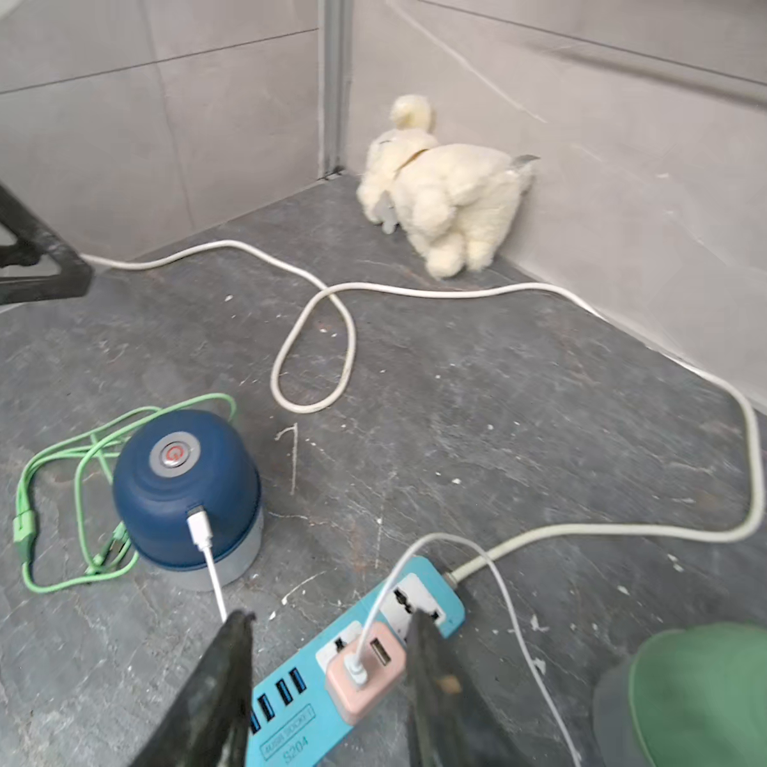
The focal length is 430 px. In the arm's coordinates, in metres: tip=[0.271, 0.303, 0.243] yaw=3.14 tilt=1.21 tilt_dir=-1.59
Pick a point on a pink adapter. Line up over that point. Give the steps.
Pink adapter: at (363, 670)
Where the gripper would land: (325, 740)
Gap right in the image: about 0.019 m
Gap up in the image: about 0.022 m
Image right, in the arm's axes = (cos(yaw), sin(yaw)) = (cos(3.14), sin(3.14)) = (-1.000, 0.002)
Image up, in the arm's axes = (-sin(yaw), cos(yaw)) = (-0.002, -1.000)
Move = gap right * image right + gap up * image up = 0.019 * (-1.000, 0.002) + 0.022 * (-0.002, -1.000) = (-0.019, -0.022) m
Target = tip + move = (0.271, 0.303) + (-0.019, -0.022) = (0.252, 0.281) m
Length of the move = sqrt((-0.019)^2 + (-0.022)^2) = 0.029 m
Lined up before the move (within 0.02 m)? 0.029 >= 0.02, so no
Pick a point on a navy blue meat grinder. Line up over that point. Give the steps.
Navy blue meat grinder: at (185, 488)
Where the gripper would land: (325, 740)
Gap right in the image: about -0.083 m
Gap up in the image: about 0.099 m
Image right, in the arm's axes = (cos(yaw), sin(yaw)) = (cos(3.14), sin(3.14)) = (-1.000, 0.002)
Image up, in the arm's axes = (-sin(yaw), cos(yaw)) = (-0.002, -1.000)
Move = gap right * image right + gap up * image up = -0.083 * (-1.000, 0.002) + 0.099 * (-0.002, -1.000) = (0.083, -0.099) m
Target = tip + move = (0.271, 0.303) + (0.083, -0.099) = (0.354, 0.204) m
Length of the move = sqrt(0.083^2 + (-0.099)^2) = 0.129 m
Lined up before the move (within 0.02 m)? 0.129 >= 0.02, so no
